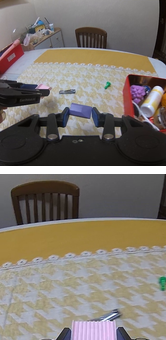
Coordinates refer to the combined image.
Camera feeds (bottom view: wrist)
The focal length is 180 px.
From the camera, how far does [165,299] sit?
285 millimetres

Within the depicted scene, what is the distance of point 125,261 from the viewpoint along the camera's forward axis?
37.4 centimetres

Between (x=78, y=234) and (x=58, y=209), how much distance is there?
66.5 centimetres

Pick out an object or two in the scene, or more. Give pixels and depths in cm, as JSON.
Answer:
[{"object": "ribbed block", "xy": [93, 339], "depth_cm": 14.1}]

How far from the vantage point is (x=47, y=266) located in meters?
0.361

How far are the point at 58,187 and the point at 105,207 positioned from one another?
0.413 meters

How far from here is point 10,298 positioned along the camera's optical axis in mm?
290

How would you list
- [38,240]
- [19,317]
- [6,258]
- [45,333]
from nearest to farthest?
[45,333] < [19,317] < [6,258] < [38,240]

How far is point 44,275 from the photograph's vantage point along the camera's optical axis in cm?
33.8

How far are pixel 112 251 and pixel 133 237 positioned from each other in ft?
0.319

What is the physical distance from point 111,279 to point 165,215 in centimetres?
272.4

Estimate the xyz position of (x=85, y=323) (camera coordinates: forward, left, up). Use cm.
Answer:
(15.5, -0.2, -6.1)

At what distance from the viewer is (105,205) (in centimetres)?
125.1

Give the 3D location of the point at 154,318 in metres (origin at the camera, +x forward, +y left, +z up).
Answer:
(0.251, -0.113, -0.094)

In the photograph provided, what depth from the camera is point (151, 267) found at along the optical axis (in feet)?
1.178

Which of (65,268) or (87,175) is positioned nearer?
(65,268)

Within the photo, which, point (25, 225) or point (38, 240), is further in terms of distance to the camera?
point (25, 225)

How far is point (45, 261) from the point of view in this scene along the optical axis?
0.374 metres
